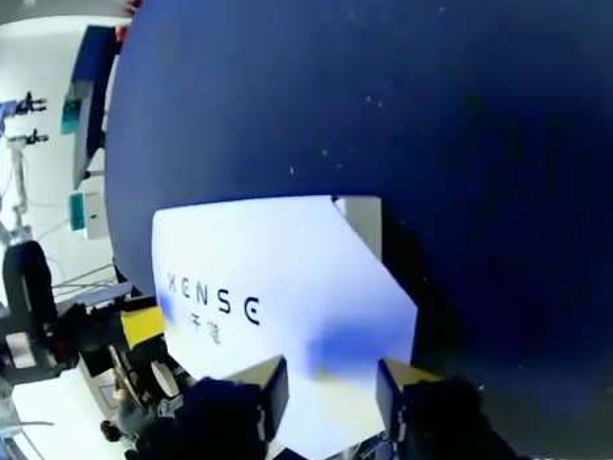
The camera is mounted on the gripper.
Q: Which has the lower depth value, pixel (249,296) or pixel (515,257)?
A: pixel (515,257)
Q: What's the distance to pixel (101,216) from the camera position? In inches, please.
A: 84 inches
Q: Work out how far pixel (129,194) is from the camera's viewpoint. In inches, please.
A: 16 inches
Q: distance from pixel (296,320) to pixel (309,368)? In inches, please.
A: 1 inch
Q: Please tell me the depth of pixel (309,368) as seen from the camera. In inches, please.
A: 5 inches
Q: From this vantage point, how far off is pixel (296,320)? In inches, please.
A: 5 inches
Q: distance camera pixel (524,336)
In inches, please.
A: 4 inches
